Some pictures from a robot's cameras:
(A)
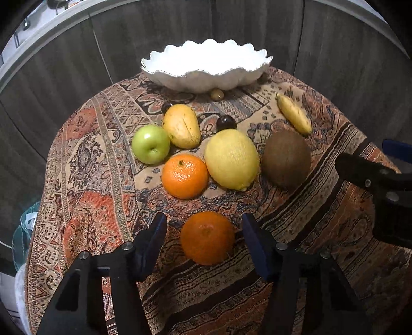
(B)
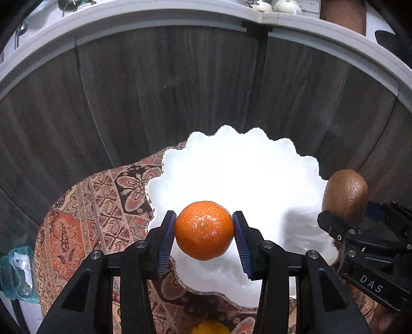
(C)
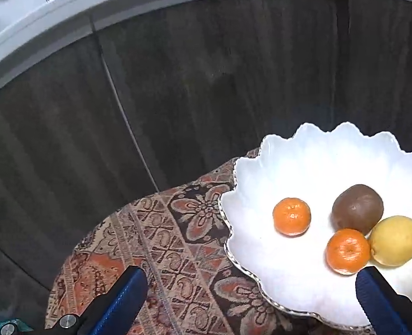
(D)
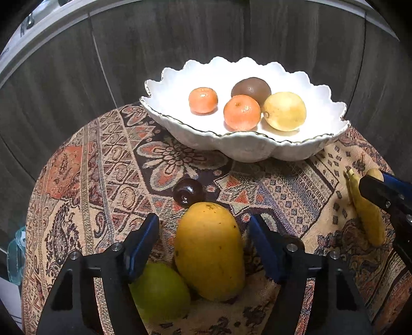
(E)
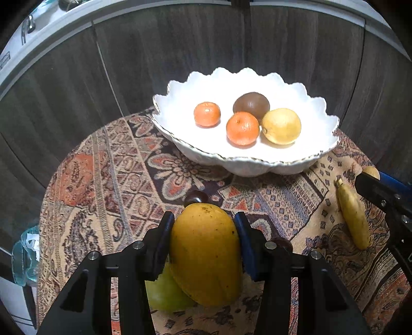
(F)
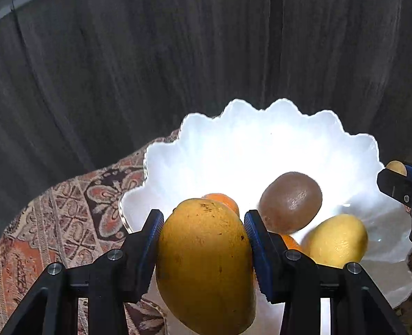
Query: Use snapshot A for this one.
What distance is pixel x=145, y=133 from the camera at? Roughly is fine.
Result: 7 inches.
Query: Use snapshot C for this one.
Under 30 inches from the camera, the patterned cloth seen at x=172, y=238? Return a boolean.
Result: True
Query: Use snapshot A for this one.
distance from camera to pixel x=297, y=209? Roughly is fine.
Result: 6 inches.
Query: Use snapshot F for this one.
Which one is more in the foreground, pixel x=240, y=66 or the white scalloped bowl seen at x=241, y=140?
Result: The white scalloped bowl seen at x=241, y=140.
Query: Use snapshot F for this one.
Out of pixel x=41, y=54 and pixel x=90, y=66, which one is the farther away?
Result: Pixel x=90, y=66.
